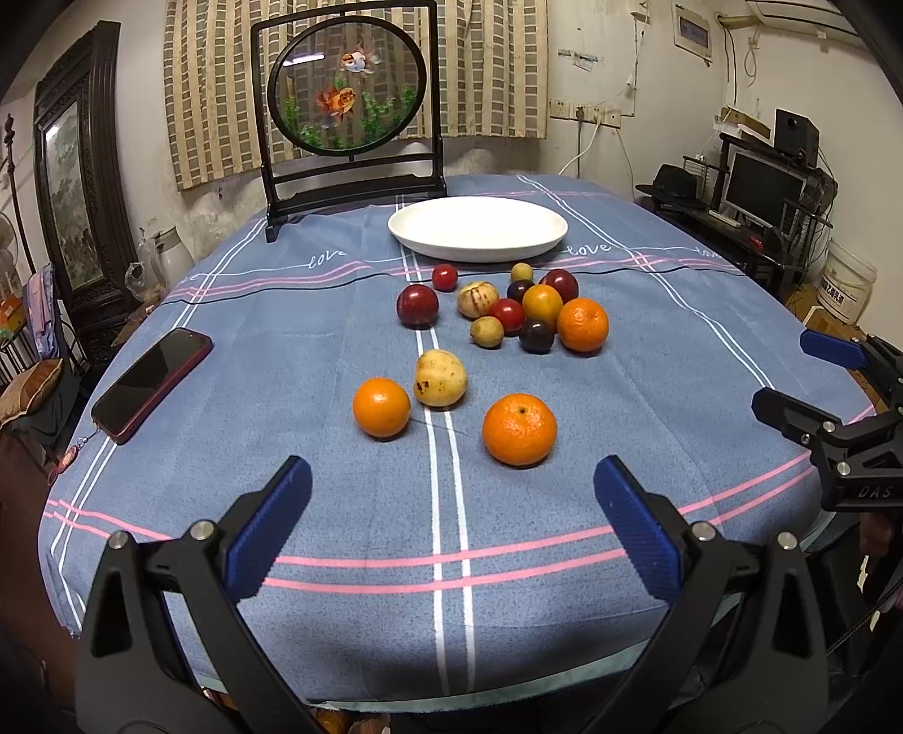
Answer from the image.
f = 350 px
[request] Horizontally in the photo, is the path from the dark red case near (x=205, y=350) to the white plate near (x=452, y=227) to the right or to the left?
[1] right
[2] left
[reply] 1
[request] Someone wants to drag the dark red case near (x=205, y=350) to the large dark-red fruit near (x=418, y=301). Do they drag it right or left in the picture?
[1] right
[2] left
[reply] 1
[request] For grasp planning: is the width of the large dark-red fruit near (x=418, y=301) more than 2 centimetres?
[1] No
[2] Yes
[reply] 2
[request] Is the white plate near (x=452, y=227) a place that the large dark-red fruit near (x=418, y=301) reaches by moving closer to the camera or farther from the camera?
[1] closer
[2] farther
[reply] 2
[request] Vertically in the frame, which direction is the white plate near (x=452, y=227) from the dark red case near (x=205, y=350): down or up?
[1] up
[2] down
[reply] 1
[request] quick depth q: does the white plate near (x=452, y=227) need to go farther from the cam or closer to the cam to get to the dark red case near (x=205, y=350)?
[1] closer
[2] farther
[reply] 1
